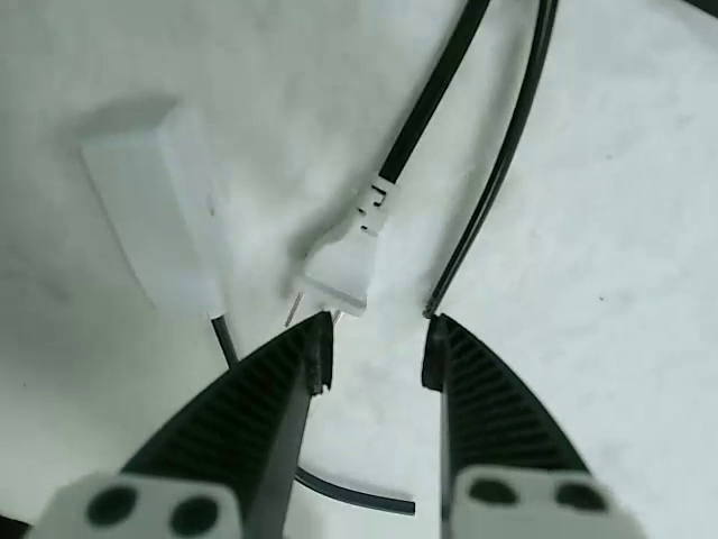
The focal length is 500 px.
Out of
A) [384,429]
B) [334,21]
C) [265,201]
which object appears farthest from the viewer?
[384,429]

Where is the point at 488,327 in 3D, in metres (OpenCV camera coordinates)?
(0.037, 0.018, 0.158)

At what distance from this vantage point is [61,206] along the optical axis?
142mm

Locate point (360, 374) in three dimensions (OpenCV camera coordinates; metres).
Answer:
(-0.003, 0.035, 0.167)

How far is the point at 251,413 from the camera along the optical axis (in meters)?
0.094

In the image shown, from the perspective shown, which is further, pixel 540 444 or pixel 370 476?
pixel 370 476

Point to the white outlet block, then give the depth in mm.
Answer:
(157, 215), 123 mm

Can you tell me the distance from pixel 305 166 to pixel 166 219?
0.038 metres

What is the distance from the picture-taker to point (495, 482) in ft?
0.244

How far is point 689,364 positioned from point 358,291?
0.358 ft

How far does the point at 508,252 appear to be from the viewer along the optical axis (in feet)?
0.479

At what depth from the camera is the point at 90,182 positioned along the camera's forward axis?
0.139 metres

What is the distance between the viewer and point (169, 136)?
0.383ft

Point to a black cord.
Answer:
(512, 146)

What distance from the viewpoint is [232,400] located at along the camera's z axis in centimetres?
9.7

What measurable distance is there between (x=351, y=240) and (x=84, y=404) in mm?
113

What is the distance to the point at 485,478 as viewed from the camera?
0.075 metres

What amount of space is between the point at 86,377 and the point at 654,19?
19.4 centimetres

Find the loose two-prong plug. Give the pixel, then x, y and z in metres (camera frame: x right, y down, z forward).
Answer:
(337, 270), at (-0.009, 0.000, 0.144)

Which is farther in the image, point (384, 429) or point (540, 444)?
point (384, 429)
